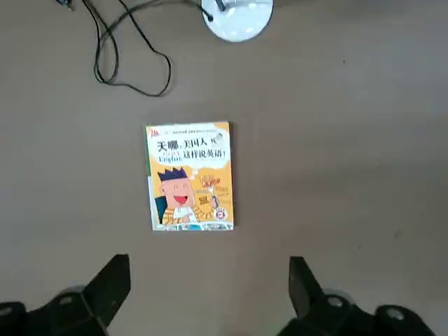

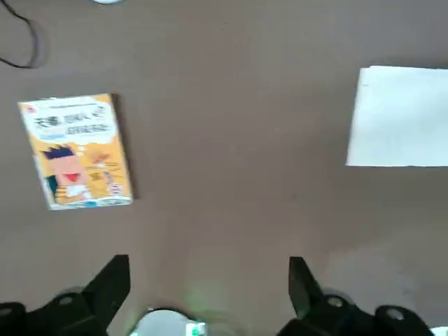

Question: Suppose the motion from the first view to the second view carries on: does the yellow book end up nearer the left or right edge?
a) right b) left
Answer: b

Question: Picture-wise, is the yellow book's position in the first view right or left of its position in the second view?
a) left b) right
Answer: b

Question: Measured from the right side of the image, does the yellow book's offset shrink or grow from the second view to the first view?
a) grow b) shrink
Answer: b

